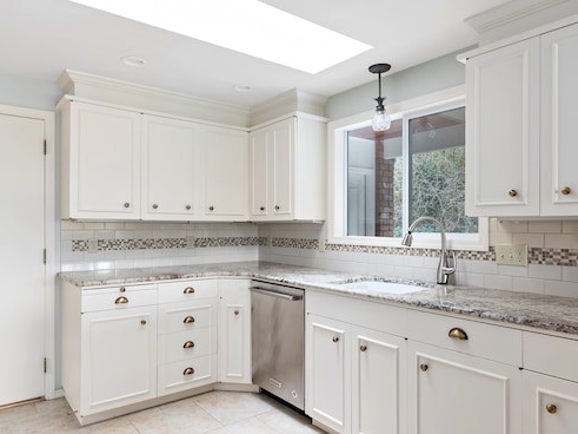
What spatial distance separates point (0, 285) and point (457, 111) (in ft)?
10.7

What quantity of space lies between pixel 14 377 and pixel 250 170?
2376 millimetres

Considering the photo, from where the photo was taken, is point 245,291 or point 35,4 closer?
point 35,4

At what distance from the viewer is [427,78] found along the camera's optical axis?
269 cm

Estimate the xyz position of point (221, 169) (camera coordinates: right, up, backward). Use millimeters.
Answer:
(-581, 411, -3510)

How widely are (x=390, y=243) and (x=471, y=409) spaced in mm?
1326

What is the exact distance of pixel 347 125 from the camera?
3.24 m

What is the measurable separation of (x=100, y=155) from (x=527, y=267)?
109 inches

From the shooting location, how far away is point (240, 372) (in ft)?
9.94

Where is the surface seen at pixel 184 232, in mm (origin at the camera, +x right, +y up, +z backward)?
(-933, -142, -3592)

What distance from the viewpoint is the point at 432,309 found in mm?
1872

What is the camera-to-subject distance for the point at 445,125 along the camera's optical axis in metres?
2.72

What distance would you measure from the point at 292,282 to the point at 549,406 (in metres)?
1.51

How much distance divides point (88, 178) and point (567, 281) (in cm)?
293

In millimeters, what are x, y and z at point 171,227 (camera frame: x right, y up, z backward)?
(-1026, -87, -3516)

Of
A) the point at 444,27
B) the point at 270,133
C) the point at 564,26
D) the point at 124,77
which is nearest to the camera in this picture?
the point at 564,26

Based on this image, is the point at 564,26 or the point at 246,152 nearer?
the point at 564,26

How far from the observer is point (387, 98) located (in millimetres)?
2928

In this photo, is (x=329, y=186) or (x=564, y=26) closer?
(x=564, y=26)

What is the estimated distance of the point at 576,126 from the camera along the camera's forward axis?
1.76 metres

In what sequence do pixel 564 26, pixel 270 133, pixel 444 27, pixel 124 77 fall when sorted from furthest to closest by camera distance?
pixel 270 133 → pixel 124 77 → pixel 444 27 → pixel 564 26

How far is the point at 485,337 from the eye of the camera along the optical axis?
5.55ft

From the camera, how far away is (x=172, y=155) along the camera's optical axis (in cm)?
321
